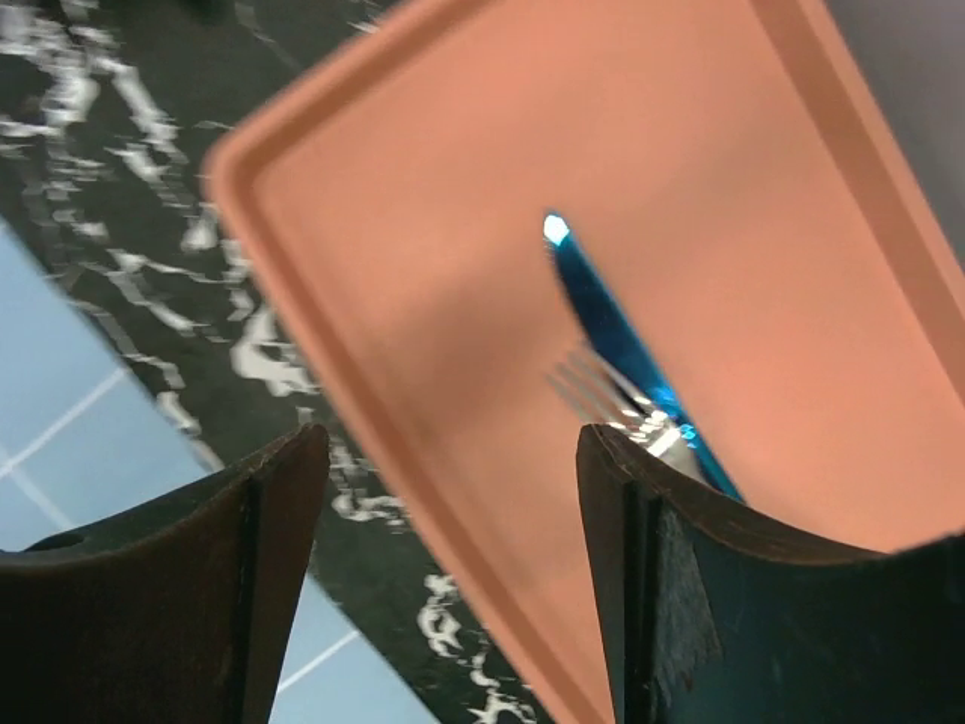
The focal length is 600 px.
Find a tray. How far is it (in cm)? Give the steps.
Pixel: (709, 139)
Edges: (362, 443), (896, 147)
Span in the image = sqrt((896 - 362)^2 + (443 - 147)^2) = 611 px
Physical span: about 23.1 cm
Depth = focal length * physical span / span in the image = 600 * 23.1 / 611 = 22.7 cm
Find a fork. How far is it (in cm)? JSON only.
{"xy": [588, 383], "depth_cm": 25.0}
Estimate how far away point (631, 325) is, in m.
0.245
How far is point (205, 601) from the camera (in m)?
0.080
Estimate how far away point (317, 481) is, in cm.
13.9
